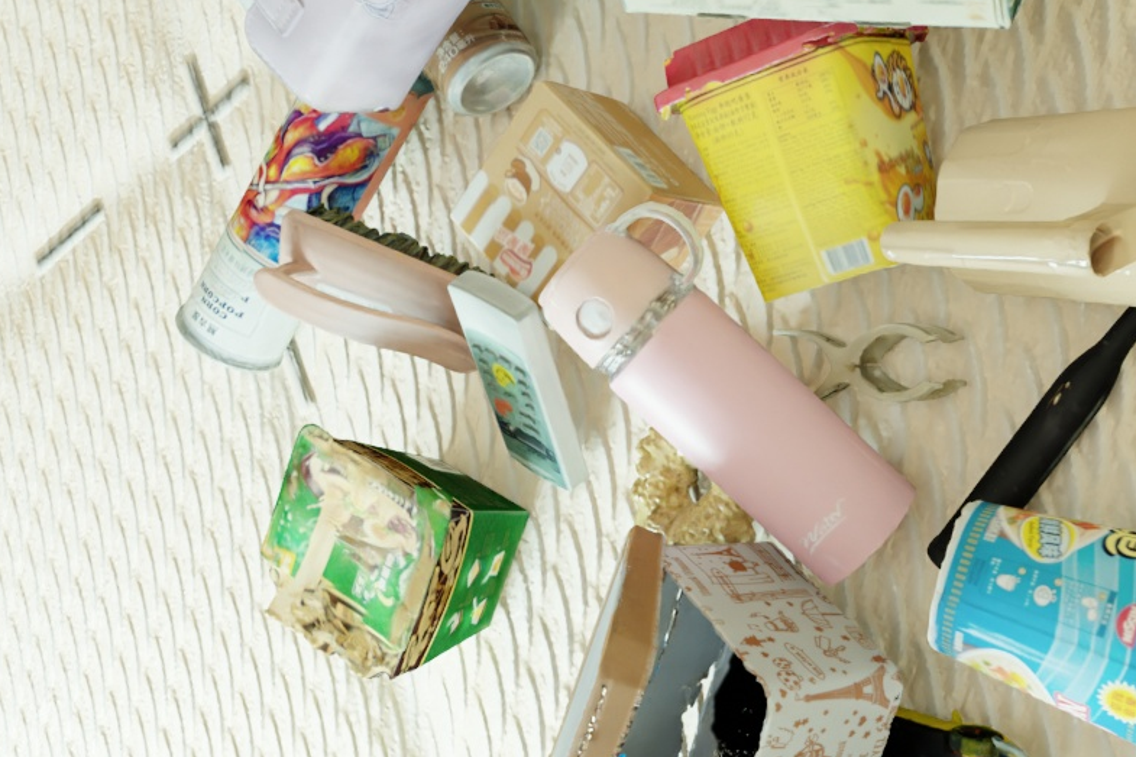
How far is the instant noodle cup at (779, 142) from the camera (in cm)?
63.2
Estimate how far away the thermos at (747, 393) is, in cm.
63.6
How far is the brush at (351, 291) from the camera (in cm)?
76.6
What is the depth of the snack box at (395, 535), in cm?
76.3
